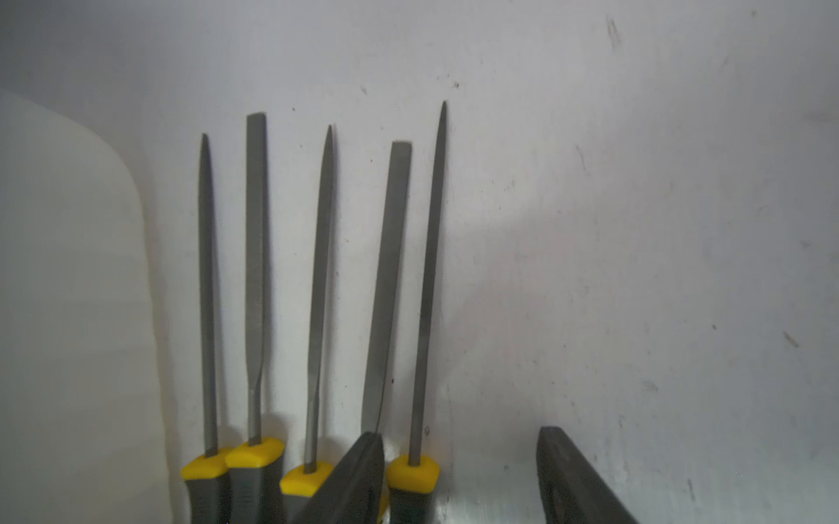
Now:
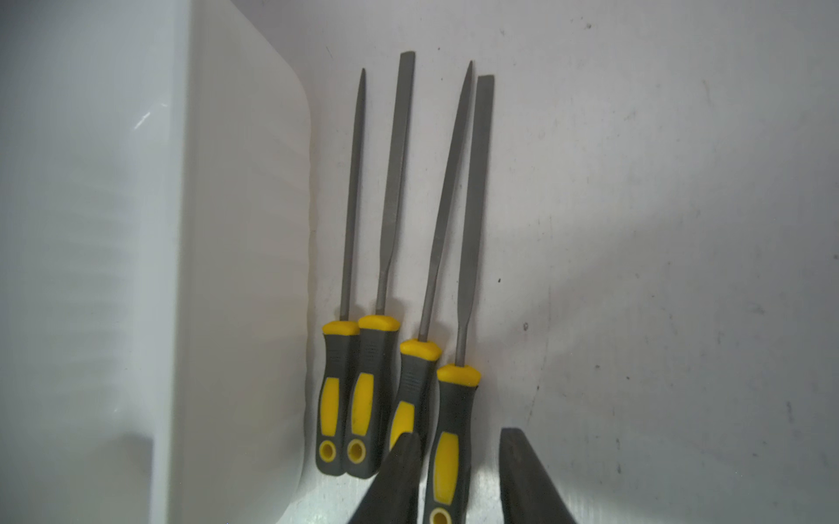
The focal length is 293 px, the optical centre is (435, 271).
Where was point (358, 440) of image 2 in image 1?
out of view
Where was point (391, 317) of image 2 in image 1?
[269, 443]
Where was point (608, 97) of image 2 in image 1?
[482, 165]
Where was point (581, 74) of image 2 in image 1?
[451, 140]
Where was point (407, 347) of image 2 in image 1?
[288, 485]
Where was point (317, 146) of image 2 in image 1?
[157, 232]
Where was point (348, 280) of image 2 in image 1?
[215, 399]
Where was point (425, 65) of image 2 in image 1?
[279, 129]
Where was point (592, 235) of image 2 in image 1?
[481, 322]
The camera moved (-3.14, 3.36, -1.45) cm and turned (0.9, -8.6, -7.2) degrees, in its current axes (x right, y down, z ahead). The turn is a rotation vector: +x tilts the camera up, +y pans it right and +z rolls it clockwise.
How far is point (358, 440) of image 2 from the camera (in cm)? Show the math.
Match in image 1: out of view, so can't triangulate
Estimated depth ~ 11.5 cm
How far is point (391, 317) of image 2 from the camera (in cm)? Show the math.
Match in image 1: (269, 443)
Lens distortion: small, but non-square pixels can throw off triangulation
Estimated depth ~ 12.6 cm
